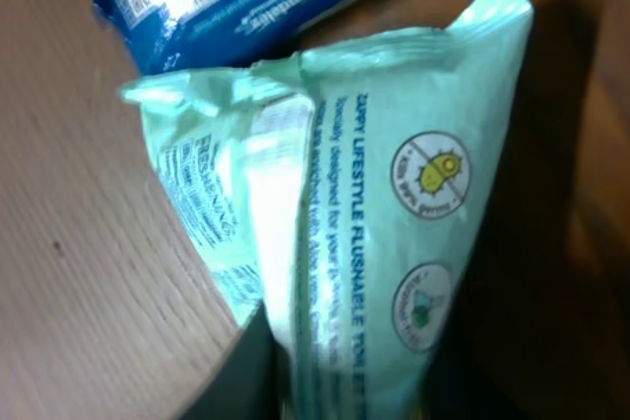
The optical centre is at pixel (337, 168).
**Question:** What would the camera-frame (x right, y down, z forward) coordinates of the pale green wipes packet be, in inches, if you shifted the origin to the gripper's fingertips?
**Answer:** [-0.1, -1.5, -1.1]

